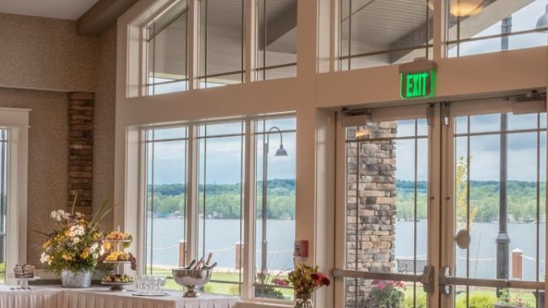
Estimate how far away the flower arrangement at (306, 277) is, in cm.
461.3
